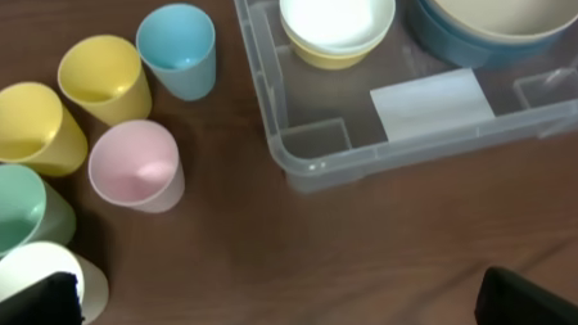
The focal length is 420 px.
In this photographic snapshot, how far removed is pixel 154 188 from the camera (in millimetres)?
430

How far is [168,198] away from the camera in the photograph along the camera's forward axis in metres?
0.373

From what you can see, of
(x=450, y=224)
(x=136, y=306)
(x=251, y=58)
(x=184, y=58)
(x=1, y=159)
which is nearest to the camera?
(x=251, y=58)

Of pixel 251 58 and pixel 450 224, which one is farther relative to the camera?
pixel 450 224

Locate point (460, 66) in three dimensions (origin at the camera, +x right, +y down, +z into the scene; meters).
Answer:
(0.188, -0.107, 0.463)

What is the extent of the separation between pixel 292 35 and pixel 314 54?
0.099ft

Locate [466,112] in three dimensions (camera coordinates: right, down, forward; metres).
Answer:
(0.195, -0.056, 0.465)

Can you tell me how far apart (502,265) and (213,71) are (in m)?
0.350

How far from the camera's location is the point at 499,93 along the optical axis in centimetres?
47.5

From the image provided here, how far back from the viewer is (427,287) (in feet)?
1.336

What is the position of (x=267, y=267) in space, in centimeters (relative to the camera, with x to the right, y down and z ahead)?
(-2.1, 10.1, 40.8)

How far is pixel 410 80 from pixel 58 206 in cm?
38.6

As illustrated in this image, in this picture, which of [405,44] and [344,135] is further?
[405,44]

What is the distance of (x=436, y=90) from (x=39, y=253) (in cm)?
42.3

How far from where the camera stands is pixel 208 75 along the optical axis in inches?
16.85

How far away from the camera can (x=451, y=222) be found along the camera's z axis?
0.428 metres

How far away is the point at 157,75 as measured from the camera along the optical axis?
15.64 inches

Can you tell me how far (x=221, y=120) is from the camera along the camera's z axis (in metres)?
0.458

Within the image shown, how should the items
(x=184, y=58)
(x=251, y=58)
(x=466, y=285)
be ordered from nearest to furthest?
1. (x=466, y=285)
2. (x=251, y=58)
3. (x=184, y=58)

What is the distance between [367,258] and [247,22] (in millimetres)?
248

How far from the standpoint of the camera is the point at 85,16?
1.632ft

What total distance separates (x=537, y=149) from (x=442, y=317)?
8.22 inches
